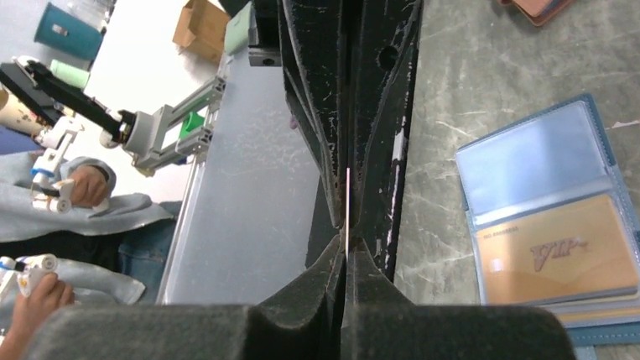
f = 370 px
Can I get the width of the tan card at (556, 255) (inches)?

Approx. 2.3 in

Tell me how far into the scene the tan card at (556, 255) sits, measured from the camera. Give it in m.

Approx. 0.223 m

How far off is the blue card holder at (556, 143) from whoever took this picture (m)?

Approx. 0.242 m

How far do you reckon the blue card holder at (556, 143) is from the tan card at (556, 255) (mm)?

Approx. 75 mm

